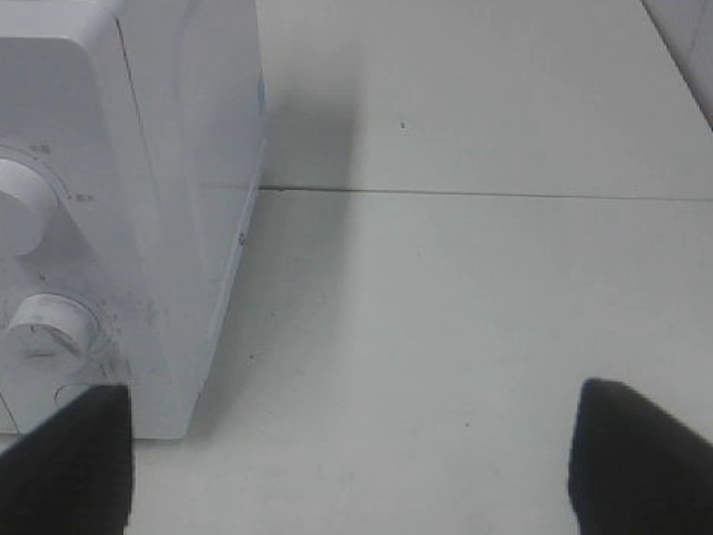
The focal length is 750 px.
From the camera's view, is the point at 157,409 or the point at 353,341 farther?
the point at 353,341

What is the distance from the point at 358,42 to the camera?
2.622 feet

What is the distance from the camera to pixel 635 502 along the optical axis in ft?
0.331

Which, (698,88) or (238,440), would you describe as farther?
(698,88)

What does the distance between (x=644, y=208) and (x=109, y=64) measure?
0.447 meters

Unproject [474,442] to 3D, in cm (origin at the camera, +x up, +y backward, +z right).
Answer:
(-10.0, -43.4, 6.7)

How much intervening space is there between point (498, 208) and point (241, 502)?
30.5 cm

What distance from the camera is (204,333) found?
1.429 feet

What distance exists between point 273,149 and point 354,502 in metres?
0.340

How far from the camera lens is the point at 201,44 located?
0.408m

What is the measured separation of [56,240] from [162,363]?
0.085 metres

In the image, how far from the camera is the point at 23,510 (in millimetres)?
83

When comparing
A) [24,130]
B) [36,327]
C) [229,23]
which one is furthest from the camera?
[229,23]

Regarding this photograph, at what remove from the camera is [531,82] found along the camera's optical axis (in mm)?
736

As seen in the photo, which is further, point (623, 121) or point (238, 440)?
point (623, 121)

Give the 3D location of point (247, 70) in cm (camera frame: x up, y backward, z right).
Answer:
(14.3, -54.0, -7.8)

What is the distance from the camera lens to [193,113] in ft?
1.299

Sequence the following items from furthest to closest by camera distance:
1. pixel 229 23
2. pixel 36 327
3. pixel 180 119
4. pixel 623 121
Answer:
pixel 623 121 > pixel 229 23 > pixel 180 119 > pixel 36 327

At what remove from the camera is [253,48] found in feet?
1.854

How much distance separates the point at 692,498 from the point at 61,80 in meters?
0.250

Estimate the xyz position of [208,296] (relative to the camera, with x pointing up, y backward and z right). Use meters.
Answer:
(-0.017, -0.444, -0.087)

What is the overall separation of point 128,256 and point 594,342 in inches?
12.04

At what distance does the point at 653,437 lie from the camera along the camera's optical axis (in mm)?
98
